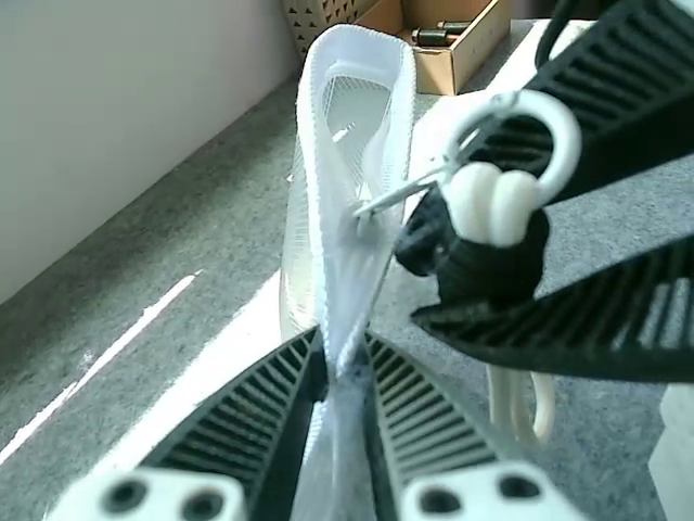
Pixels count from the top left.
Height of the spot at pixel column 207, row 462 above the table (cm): 18.5
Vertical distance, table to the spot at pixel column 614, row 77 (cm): 21.5
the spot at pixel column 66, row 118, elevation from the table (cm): 10.4
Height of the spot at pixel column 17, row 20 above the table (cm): 19.0
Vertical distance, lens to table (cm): 26.0
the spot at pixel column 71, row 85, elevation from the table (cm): 12.5
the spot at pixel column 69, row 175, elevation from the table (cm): 6.0
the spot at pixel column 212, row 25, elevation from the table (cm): 10.4
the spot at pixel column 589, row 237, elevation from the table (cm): 0.0
